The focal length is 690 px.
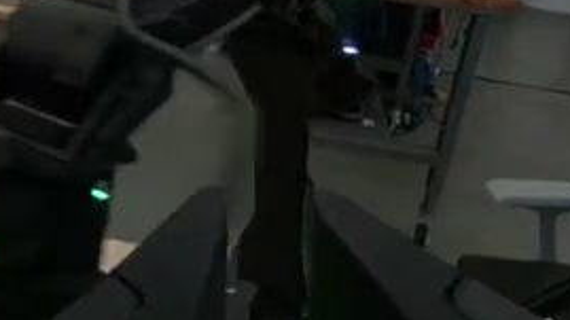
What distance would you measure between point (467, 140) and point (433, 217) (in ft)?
3.23

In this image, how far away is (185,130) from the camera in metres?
3.50

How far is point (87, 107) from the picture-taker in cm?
31.1

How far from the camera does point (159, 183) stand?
295.2cm

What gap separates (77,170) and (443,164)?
8.321ft

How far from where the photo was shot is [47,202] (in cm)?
29.4

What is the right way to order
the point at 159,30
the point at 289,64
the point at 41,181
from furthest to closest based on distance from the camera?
the point at 289,64 > the point at 159,30 > the point at 41,181

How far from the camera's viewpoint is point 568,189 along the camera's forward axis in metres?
1.74

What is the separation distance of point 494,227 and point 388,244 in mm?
3060

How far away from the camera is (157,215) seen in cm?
271.5

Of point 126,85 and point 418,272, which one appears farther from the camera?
point 126,85

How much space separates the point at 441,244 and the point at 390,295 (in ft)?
9.21

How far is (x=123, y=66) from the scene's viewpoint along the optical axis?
316 millimetres

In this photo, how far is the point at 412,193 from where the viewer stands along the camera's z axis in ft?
10.33

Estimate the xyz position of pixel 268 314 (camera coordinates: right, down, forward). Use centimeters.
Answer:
(-2.0, 15.9, 72.8)

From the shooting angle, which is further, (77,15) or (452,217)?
(452,217)

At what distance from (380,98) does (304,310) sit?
2765mm

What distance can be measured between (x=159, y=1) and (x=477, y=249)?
8.578 ft

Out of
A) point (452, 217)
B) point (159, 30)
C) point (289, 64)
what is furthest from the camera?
point (452, 217)

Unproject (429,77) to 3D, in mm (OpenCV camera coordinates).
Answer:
(732, -432, 3608)

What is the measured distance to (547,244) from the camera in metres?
1.77

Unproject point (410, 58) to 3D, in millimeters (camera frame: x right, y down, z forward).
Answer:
(617, -516, 3496)
